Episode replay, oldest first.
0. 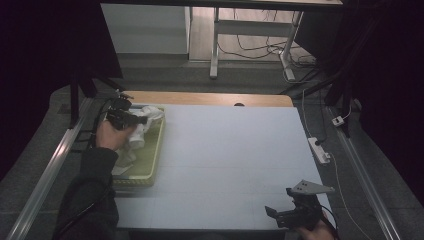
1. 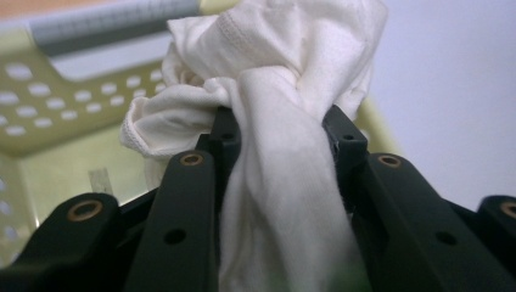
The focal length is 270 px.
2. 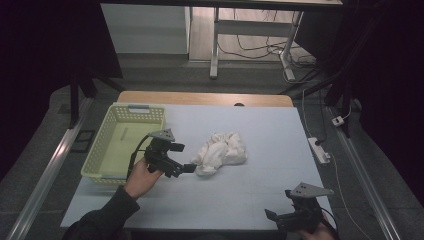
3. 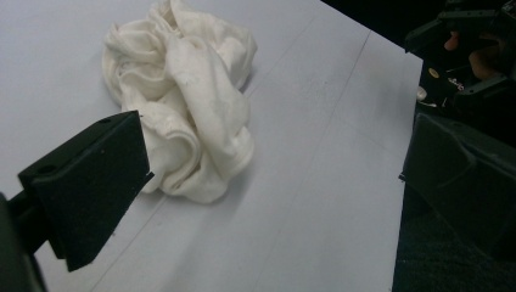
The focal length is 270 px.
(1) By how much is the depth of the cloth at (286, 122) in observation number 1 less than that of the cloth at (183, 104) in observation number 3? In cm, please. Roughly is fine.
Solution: 12 cm
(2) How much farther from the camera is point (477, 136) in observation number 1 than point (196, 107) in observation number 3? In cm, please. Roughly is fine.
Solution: 8 cm
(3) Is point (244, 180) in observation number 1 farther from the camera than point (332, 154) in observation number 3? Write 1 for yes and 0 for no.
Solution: 0
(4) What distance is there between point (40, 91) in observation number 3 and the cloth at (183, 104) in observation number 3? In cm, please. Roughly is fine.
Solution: 13 cm
